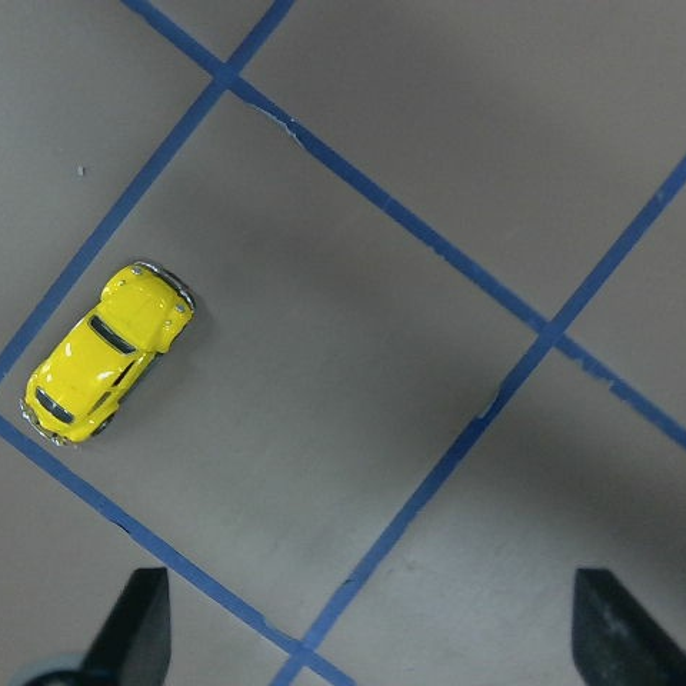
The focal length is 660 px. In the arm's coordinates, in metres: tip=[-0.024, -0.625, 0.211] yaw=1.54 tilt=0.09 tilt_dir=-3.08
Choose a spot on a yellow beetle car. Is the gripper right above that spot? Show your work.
Yellow beetle car: at (75, 392)
Spot straight below the gripper: (343, 434)
Gap right in the image ≈ -0.141 m
Gap up in the image ≈ 0.031 m
Image right, in the arm's axes = (cos(yaw), sin(yaw)) = (cos(1.54), sin(1.54)) = (0.031, 1.000)
Image up, in the arm's axes = (-sin(yaw), cos(yaw)) = (-1.000, 0.031)
Move = gap right × image right + gap up × image up = -0.141 × (0.031, 1.000) + 0.031 × (-1.000, 0.031) = (-0.035, -0.140) m
Target = tip + move = (-0.024, -0.625) + (-0.035, -0.140) = (-0.059, -0.765) m
Length of the move = √((-0.035)² + (-0.140)²) = 0.144 m
Lined up (within 0.02 m)? 0.144 ≥ 0.02, so no
